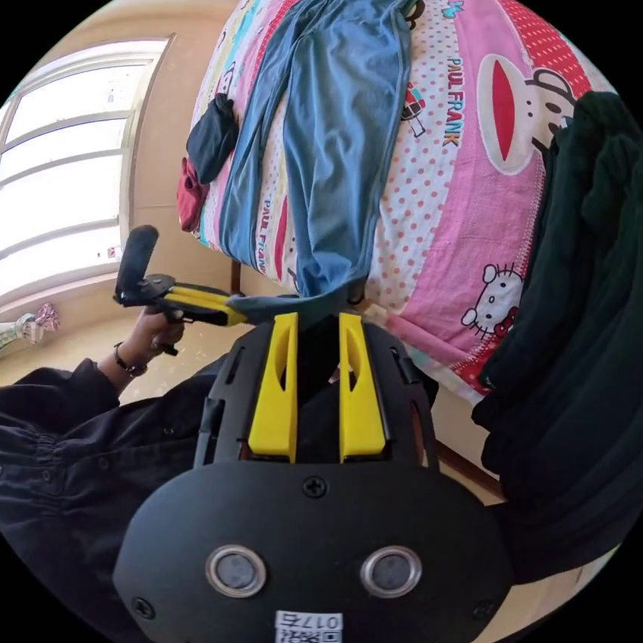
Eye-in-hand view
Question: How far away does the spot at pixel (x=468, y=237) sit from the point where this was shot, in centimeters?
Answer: 18.7

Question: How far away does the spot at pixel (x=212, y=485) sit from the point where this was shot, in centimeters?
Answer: 4.1

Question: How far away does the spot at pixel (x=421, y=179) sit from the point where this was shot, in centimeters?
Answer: 20.7

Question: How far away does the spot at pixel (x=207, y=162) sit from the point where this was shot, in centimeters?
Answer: 48.2

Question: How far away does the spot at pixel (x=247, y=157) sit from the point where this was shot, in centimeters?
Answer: 39.6

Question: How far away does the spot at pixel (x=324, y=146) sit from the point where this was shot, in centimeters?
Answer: 25.6

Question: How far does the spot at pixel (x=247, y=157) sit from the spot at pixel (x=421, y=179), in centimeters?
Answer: 41.1

